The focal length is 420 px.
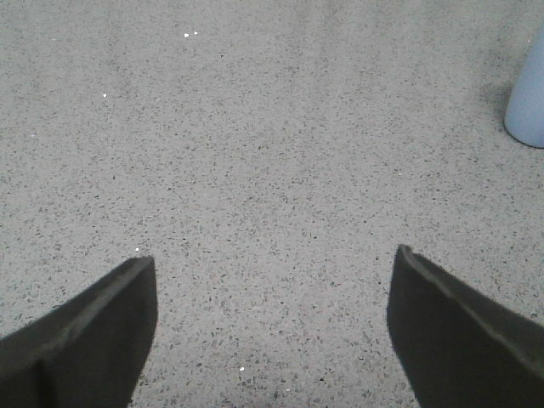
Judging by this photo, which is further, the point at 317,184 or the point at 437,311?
the point at 317,184

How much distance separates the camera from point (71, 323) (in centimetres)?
7.5

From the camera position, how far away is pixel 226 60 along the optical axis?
1.523 feet

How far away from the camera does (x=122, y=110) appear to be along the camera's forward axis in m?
0.405

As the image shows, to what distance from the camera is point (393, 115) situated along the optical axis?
1.363 feet

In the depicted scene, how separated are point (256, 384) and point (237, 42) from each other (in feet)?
1.218

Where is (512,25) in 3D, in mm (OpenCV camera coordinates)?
(306, -203, 534)

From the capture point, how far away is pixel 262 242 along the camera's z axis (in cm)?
31.5

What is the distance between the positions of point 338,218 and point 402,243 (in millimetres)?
51

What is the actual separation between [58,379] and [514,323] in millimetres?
79

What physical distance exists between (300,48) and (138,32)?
0.625ft

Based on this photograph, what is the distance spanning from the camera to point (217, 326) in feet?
0.895

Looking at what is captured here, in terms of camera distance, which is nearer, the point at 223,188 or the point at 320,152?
the point at 223,188

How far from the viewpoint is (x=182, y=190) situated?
13.57 inches

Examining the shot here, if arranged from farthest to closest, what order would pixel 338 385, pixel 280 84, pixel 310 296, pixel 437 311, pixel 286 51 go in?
pixel 286 51, pixel 280 84, pixel 310 296, pixel 338 385, pixel 437 311

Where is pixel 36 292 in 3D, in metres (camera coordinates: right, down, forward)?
(-0.159, 0.073, 0.284)

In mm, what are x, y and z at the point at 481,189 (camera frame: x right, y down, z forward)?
(177, 3, 357)

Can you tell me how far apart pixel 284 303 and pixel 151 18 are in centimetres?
39.9

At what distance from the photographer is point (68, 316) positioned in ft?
0.255

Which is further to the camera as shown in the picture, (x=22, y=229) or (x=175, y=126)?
(x=175, y=126)

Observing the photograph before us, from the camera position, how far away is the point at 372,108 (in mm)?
421

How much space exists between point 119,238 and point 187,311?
0.081 m

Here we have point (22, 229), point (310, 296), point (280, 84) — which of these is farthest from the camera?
point (280, 84)
